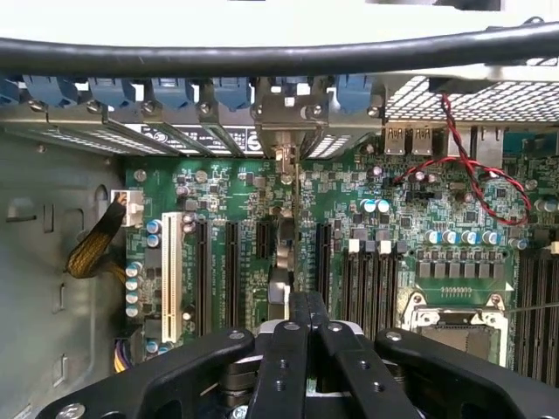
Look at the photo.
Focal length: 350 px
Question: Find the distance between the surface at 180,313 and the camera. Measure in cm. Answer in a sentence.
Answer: Seen from the camera, the surface at 180,313 lies at a depth of 23.4 centimetres.

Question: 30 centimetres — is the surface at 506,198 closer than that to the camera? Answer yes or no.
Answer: Yes

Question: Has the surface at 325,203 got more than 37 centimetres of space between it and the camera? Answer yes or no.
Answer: No

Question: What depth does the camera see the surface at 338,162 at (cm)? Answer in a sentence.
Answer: Measured from the camera, the surface at 338,162 is 23.6 centimetres away.

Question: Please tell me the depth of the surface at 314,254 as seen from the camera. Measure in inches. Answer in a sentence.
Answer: The z-distance from the camera to the surface at 314,254 is 9.4 inches.

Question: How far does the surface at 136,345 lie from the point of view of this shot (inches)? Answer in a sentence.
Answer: Looking through the camera, the surface at 136,345 is about 8.9 inches away.

